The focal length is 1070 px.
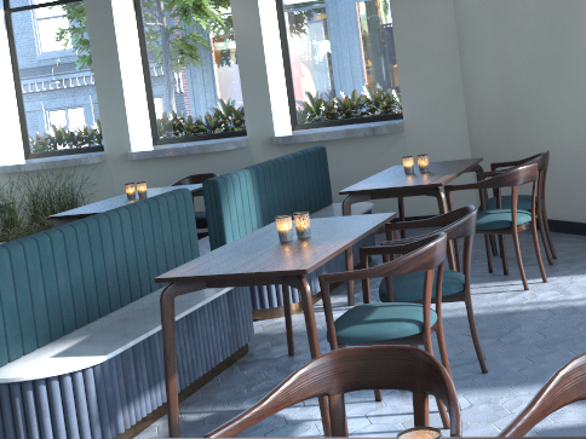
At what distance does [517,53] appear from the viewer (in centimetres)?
892

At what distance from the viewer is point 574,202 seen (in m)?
8.61

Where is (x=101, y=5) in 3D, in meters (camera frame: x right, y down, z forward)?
(-1.96, -2.19, 10.86)

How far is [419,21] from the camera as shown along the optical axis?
9.77 metres

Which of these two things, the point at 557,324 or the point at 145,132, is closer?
the point at 557,324

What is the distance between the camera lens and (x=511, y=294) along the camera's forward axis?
6823 millimetres

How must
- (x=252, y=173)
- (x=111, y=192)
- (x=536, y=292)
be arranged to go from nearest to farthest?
(x=536, y=292), (x=252, y=173), (x=111, y=192)

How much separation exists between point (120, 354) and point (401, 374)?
223 centimetres

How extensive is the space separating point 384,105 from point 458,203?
4.27ft

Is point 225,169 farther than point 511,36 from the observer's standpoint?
Yes

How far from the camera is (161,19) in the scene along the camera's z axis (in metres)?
11.2

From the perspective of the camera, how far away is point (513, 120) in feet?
29.9

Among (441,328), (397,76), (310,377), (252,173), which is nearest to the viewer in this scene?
(310,377)

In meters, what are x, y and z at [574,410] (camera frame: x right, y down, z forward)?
(1.18, 0.80, 4.55)

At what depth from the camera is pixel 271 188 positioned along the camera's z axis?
7.71 m

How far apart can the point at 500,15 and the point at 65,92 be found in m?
5.05

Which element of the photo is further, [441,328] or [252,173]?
[252,173]

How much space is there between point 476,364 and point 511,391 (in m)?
0.50

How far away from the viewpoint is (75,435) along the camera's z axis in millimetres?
4574

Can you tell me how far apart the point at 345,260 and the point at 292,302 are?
1.46 ft

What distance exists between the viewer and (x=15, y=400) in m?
4.52

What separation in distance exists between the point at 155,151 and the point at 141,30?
59.8 inches

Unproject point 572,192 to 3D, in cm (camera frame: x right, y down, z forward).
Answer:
(224, -22, 861)
